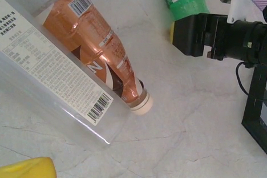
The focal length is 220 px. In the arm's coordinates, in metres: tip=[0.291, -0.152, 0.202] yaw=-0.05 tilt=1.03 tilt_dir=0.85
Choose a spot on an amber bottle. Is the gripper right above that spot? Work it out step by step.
Amber bottle: at (95, 47)
Going straight down, the gripper lands at: (32, 158)
Error right in the picture: about 0.026 m
Error up in the picture: about 0.104 m
Picture right, in the arm's axes = (cos(yaw), sin(yaw)) = (cos(-0.05), sin(-0.05)) = (0.999, -0.050)
Picture up, in the arm's axes = (-sin(yaw), cos(yaw)) = (0.050, 0.999)
Move = error right * picture right + error up * picture up = 0.026 * (0.999, -0.050) + 0.104 * (0.050, 0.999) = (0.031, 0.103) m
Target = tip + move = (0.291, -0.152) + (0.031, 0.103) = (0.322, -0.049) m
Length of the move = sqrt(0.031^2 + 0.103^2) = 0.108 m
Lined up (within 0.02 m)? 0.108 >= 0.02, so no
